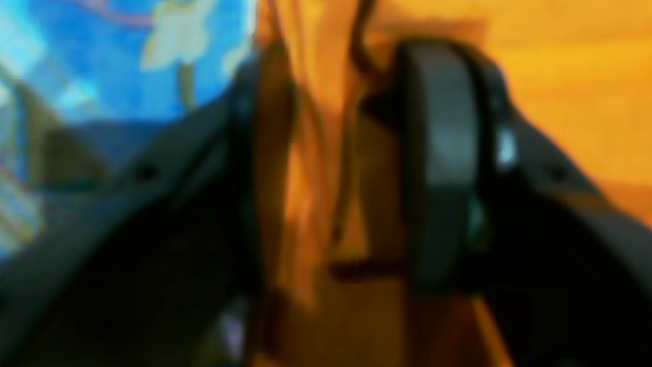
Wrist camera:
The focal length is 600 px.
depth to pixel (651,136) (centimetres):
11.5
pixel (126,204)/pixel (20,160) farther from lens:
pixel (20,160)
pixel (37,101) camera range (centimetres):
12.4
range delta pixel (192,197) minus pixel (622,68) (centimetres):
-2.9
